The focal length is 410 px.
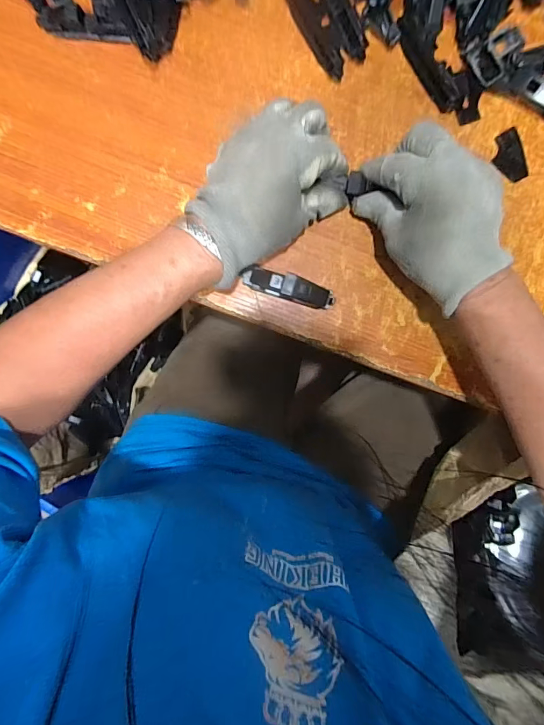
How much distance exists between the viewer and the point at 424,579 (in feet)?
1.24

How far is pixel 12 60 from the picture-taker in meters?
0.33

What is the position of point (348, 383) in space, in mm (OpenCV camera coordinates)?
(98, 26, 528)

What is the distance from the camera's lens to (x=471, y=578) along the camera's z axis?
582 millimetres

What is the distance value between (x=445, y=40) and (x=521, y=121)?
3.70 inches

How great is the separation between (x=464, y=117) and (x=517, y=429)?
0.853 feet

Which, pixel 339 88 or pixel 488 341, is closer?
pixel 488 341

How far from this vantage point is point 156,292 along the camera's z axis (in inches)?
11.24

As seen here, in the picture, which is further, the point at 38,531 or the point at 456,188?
the point at 456,188

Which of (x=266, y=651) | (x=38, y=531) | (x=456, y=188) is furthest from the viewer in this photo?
(x=456, y=188)

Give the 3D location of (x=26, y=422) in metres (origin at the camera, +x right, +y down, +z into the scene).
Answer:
(-0.168, 0.041, 0.275)

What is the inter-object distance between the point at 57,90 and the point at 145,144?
3.24 inches

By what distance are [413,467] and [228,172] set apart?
37.7cm

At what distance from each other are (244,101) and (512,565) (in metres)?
0.68

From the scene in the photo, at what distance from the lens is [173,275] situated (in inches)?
11.27

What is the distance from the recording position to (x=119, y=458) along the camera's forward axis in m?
0.44

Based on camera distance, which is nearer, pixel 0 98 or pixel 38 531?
pixel 38 531

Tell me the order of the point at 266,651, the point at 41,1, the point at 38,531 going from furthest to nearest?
the point at 41,1 → the point at 266,651 → the point at 38,531

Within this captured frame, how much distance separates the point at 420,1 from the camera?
33.1 centimetres

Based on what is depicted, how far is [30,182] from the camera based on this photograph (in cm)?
33.4

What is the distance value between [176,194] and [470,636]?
2.173 ft

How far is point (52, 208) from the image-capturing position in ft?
1.10

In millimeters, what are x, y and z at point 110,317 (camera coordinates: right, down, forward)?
(-112, -31, 282)
